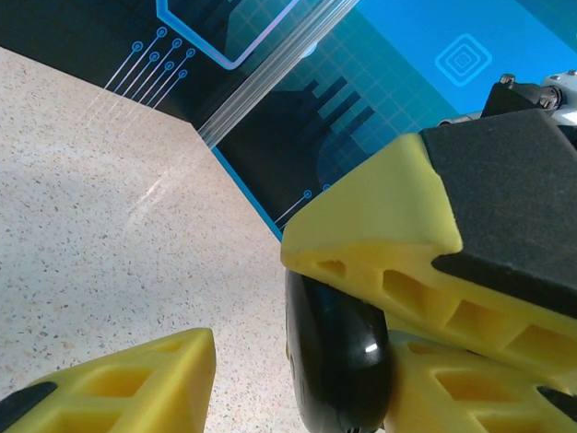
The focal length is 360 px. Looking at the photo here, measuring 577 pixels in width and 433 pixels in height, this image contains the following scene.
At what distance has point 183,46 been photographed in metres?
0.593

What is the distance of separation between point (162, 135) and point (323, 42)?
0.387m

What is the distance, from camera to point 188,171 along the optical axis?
0.593 m

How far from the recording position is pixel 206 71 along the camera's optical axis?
675 mm

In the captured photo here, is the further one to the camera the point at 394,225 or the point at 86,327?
the point at 86,327

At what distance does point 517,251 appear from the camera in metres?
0.053

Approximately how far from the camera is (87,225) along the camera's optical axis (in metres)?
0.333

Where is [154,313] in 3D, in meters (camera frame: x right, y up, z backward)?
(-0.121, -0.088, -0.322)

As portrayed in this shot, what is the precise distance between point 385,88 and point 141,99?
17.99 inches

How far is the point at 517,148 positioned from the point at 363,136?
67.0 cm

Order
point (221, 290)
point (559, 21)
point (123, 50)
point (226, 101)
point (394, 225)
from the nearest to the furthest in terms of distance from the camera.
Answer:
point (394, 225) < point (221, 290) < point (123, 50) < point (559, 21) < point (226, 101)

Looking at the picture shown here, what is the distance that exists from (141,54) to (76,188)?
0.299 meters

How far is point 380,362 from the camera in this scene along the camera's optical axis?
0.072 meters

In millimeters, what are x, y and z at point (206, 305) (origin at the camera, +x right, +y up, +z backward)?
(-89, -97, -390)

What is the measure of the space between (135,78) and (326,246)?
618 millimetres

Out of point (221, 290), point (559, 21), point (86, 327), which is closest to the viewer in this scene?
point (86, 327)

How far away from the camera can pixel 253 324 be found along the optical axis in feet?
1.419

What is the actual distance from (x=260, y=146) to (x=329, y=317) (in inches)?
29.37

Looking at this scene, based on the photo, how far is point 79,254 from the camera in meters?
0.303

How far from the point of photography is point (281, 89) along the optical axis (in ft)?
2.543

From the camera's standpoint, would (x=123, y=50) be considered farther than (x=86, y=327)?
Yes

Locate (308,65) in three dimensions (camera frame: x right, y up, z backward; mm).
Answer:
(42, 318, -754)
